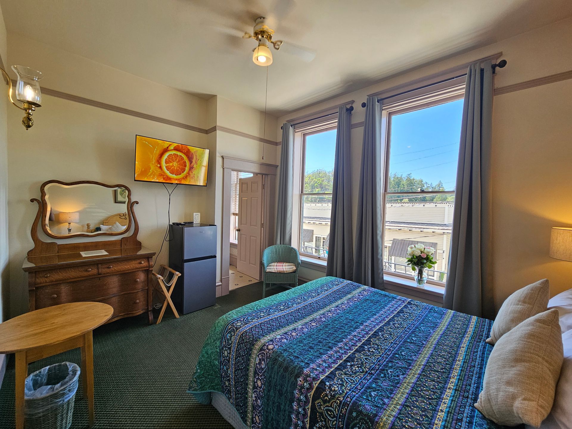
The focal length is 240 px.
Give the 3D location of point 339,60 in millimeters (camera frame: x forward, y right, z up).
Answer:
(2652, 605, 1734)

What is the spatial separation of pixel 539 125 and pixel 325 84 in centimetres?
228

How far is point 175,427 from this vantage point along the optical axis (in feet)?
5.18

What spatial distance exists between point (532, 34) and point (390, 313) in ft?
9.22

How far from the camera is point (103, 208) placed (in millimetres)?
2883

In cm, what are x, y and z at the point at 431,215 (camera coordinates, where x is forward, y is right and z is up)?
(283, 175, -1)

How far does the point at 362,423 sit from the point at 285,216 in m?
3.27

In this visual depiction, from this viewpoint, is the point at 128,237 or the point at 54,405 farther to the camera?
the point at 128,237

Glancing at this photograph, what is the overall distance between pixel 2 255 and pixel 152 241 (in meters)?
1.36

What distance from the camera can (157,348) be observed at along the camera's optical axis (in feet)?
7.84

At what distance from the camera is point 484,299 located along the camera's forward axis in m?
2.31

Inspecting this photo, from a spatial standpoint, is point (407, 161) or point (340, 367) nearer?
point (340, 367)

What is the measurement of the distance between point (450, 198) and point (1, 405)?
4.28 metres

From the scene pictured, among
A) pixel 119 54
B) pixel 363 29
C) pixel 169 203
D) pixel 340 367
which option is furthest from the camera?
pixel 169 203

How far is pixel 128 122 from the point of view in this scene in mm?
3037

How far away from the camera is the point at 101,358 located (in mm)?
2193

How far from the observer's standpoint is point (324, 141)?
394cm

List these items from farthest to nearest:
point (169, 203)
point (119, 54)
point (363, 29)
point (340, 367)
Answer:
point (169, 203) > point (119, 54) > point (363, 29) > point (340, 367)

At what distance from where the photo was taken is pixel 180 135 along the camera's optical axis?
3514 mm

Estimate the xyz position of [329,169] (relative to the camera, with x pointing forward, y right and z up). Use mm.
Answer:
(3863, 710, 735)

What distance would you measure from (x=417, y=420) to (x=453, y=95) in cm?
308

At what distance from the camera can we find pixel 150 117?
3211mm

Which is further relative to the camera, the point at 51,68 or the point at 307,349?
the point at 51,68
